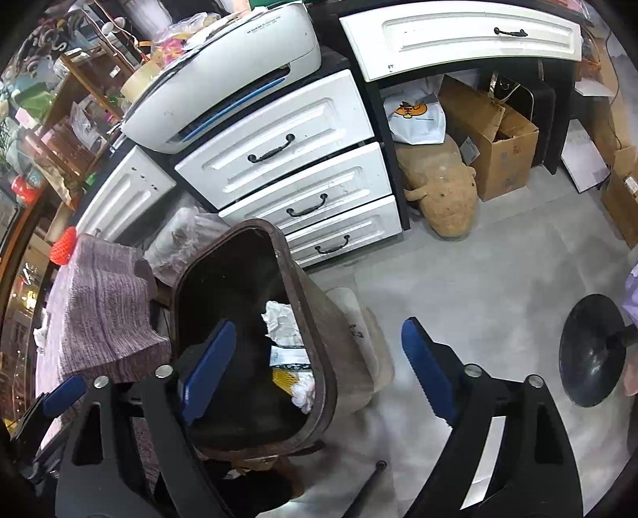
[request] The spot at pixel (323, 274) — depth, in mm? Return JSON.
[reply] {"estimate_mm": 883}
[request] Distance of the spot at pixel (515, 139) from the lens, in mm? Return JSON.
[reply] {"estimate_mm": 503}
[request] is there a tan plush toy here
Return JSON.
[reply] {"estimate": true}
